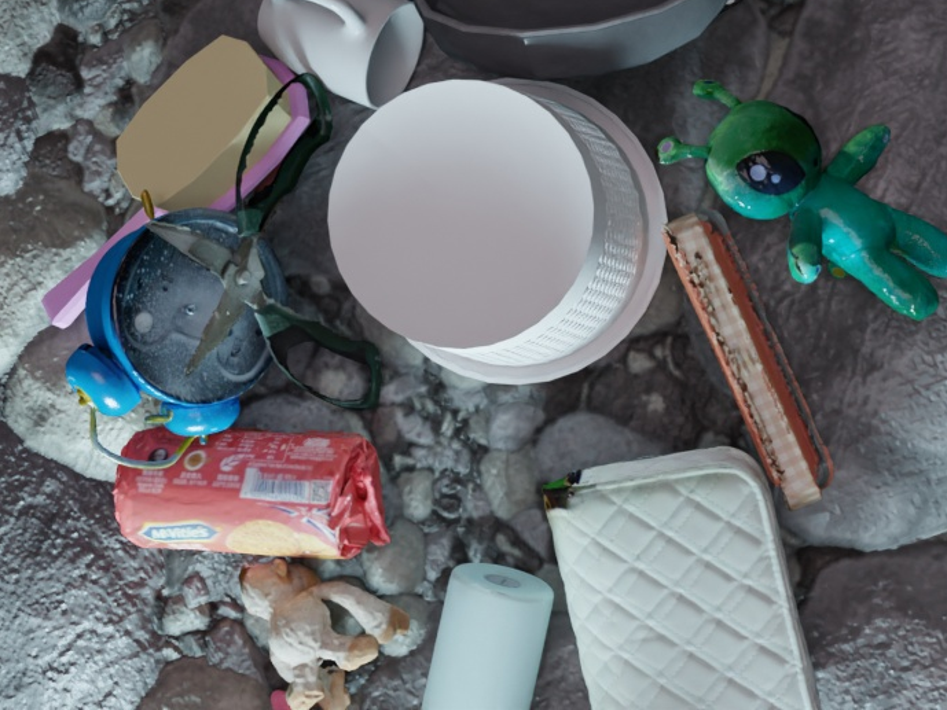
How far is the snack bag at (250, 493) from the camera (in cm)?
79.5
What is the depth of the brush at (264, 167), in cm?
81.3
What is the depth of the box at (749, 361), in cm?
75.4
